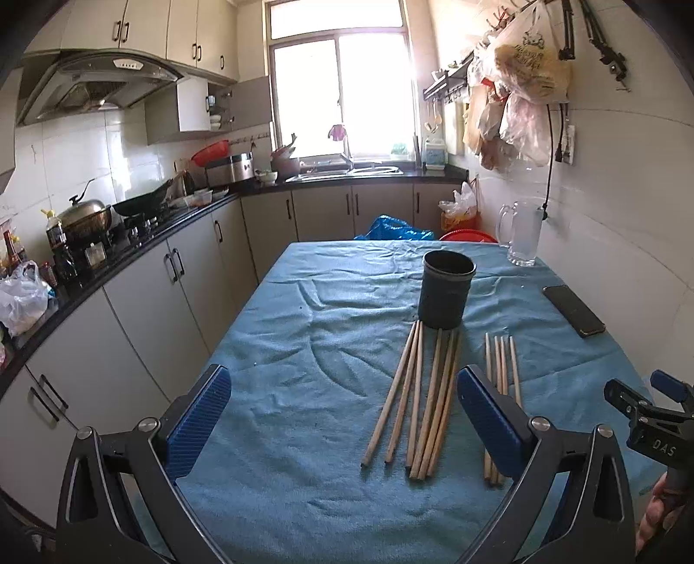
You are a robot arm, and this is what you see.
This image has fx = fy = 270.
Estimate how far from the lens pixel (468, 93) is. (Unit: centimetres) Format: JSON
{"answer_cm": 105.7}
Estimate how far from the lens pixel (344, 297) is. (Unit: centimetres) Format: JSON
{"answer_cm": 49.3}
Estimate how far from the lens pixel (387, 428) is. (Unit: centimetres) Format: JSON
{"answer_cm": 25.8}
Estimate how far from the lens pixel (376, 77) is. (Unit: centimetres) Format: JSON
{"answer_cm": 162.5}
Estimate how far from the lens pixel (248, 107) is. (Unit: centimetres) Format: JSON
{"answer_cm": 171.1}
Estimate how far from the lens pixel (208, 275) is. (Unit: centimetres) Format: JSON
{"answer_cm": 127.3}
